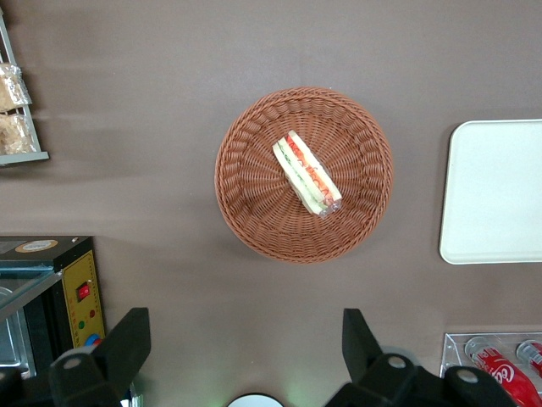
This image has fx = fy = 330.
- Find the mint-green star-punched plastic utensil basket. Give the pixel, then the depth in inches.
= Not in the image.
- What is the distance between the spot at (161, 283) and the spot at (415, 41), measured point to point? Answer in inches.
= 24.8
- Give a pixel on any tray, and its distance along the optical axis in inches.
= (496, 191), 23.5 inches
- Please determine whether the basket is closer to the camera than the spot at (323, 192). Write 1 for yes and 0 for no.
= 0
